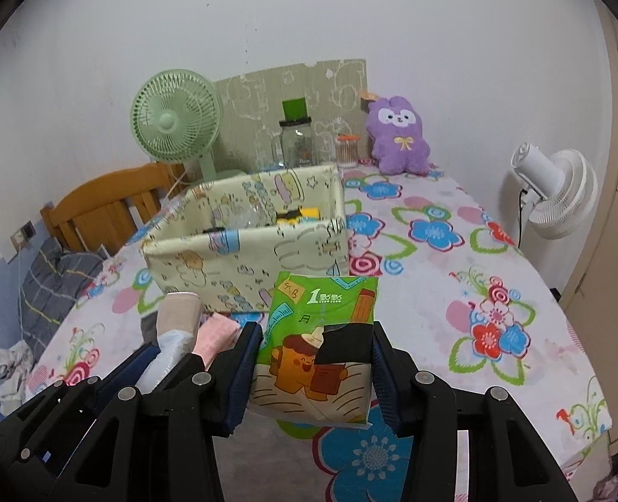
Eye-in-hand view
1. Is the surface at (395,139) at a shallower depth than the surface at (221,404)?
No.
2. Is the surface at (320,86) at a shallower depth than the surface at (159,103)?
No.
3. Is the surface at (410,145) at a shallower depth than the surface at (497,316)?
No.
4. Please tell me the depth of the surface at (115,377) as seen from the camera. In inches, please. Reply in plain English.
Maybe 3.6in.
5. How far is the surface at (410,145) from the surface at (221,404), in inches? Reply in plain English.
I'd say 22.9in.
